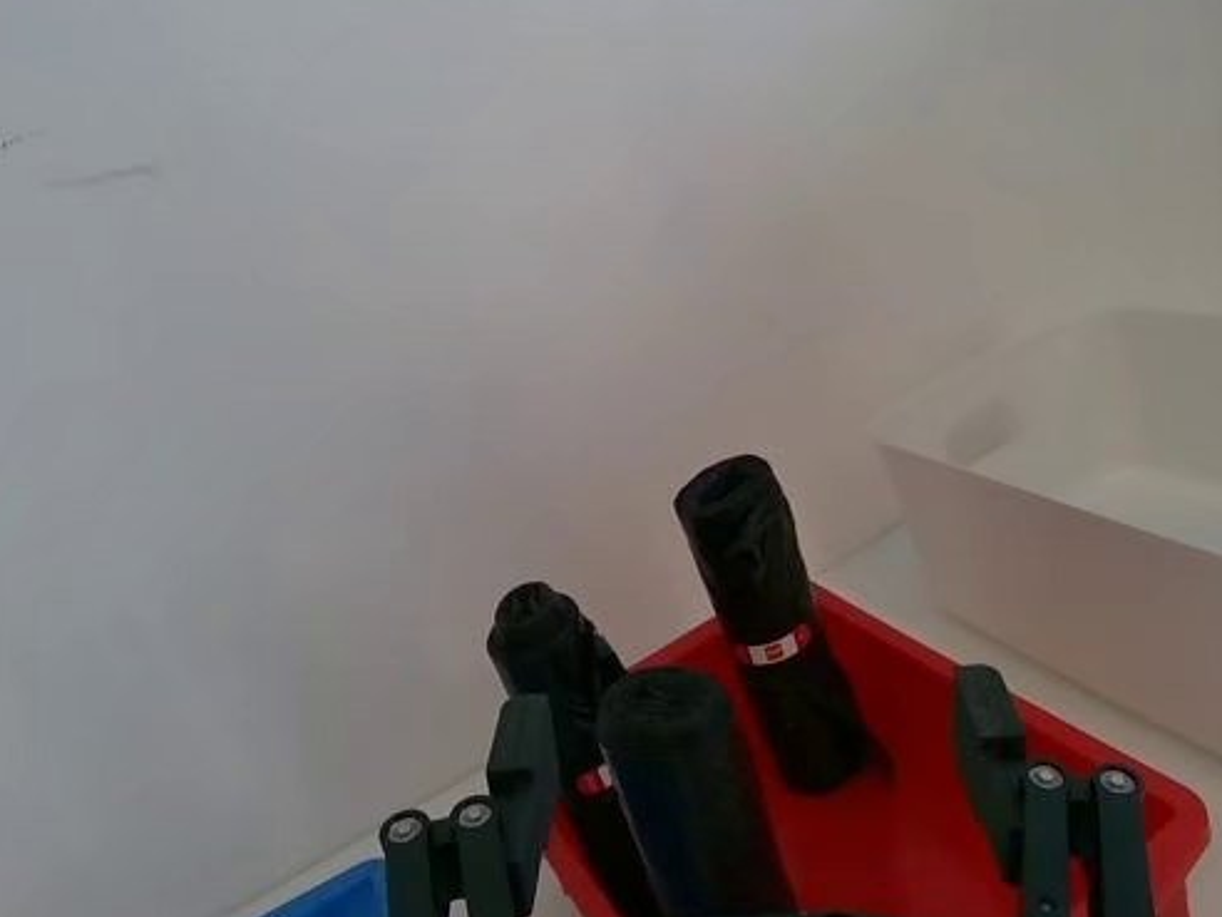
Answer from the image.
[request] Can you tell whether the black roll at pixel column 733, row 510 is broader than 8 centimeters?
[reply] nope
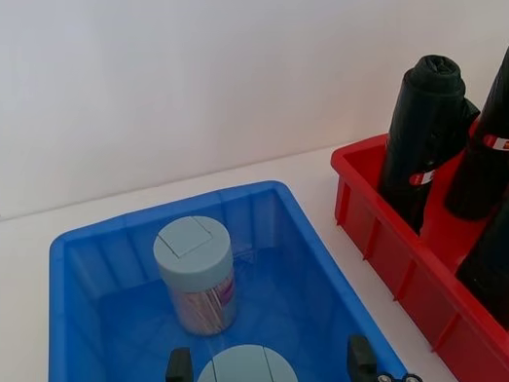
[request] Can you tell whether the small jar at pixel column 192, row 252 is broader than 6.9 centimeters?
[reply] nope
